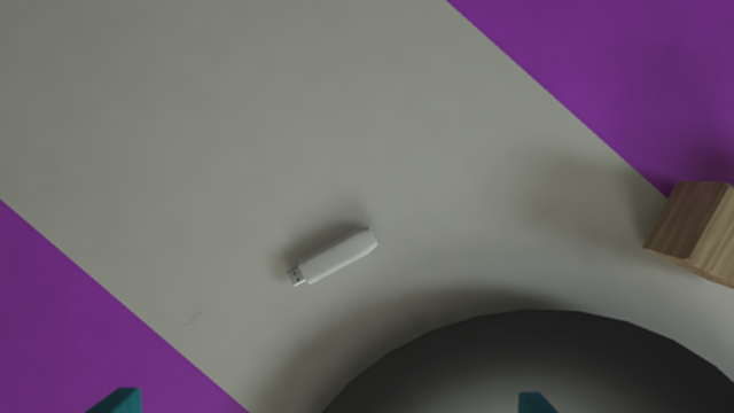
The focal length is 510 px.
true distance the plug at pixel (333, 256) to the cube at pixel (697, 231): 15.5 cm
lens-to-cube at pixel (697, 231) distance: 20.7 cm
the plug at pixel (333, 256) depth from viewpoint: 23.8 cm
